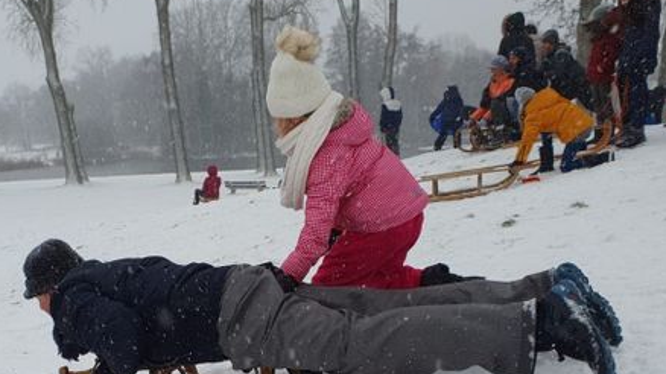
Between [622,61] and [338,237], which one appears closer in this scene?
[338,237]

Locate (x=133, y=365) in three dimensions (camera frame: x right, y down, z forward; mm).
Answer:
(-1004, 898, 3141)

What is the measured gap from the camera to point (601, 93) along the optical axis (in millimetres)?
9785

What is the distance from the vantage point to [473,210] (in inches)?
311

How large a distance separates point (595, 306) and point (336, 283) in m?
1.31

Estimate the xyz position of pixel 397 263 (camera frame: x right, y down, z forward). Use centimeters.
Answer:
(37, 45, 379)

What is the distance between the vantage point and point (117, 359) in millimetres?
3101

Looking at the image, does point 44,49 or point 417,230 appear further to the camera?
point 44,49

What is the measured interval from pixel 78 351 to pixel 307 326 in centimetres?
129

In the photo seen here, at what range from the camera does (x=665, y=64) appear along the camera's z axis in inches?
788

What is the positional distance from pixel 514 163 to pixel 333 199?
19.2ft

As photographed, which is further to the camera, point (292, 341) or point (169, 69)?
point (169, 69)

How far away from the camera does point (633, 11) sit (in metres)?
8.40

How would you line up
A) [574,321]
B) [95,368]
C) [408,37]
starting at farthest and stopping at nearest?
[408,37]
[95,368]
[574,321]

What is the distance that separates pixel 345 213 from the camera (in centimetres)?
369

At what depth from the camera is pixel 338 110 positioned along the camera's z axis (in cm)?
360

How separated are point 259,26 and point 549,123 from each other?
1843cm

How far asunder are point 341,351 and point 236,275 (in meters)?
0.65

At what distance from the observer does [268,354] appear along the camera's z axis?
3091mm

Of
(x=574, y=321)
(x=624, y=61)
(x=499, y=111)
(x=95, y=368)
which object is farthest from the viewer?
(x=499, y=111)

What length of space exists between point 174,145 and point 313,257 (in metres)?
22.2

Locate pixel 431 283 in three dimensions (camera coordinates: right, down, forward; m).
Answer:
(0.56, 0.56, 3.79)

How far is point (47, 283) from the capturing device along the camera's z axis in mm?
3383
